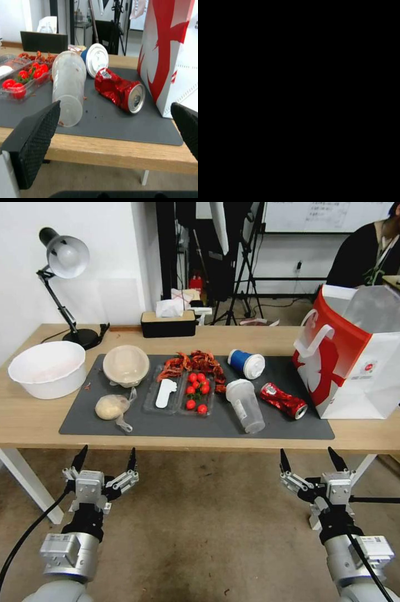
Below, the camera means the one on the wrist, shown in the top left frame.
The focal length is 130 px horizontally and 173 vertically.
> I'd like to know which is nearer the camera: the crushed red can at (120, 90) or the blue white-lidded cup at (96, 59).
[A] the blue white-lidded cup [B] the crushed red can
B
> How long is the crushed red can at (120, 90) in reality?
[A] 141 mm [B] 1372 mm [C] 643 mm [D] 301 mm
A
> If you stretched a string from the takeout bag at (191, 55) straight to the crushed red can at (120, 90), how long would it be?
[A] 1223 mm [B] 311 mm [C] 157 mm [D] 617 mm
C
